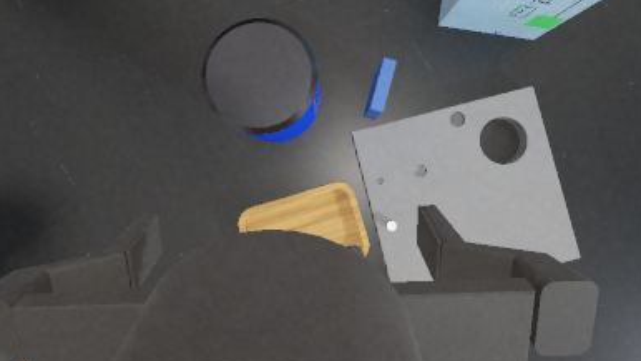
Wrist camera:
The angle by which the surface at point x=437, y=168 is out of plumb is 90°.
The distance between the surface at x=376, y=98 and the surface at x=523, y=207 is 0.154 meters.
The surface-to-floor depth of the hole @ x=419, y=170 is 0.004 meters.
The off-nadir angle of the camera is 2°.
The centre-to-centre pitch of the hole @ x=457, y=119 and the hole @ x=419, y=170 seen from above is 0.052 meters.
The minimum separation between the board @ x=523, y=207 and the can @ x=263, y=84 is 0.033 meters.
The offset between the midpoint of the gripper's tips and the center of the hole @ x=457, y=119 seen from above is 0.134 meters.
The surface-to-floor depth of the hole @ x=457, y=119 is 0.007 meters.
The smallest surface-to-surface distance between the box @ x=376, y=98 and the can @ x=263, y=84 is 0.038 meters.
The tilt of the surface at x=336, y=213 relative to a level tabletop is 0°.
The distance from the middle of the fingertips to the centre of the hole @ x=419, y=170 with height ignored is 0.091 meters.
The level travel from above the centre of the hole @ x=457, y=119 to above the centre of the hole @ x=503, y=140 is 0.041 meters.
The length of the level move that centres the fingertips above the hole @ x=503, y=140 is 0.163 meters.
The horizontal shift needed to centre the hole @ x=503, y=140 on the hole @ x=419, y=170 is 0.073 meters.
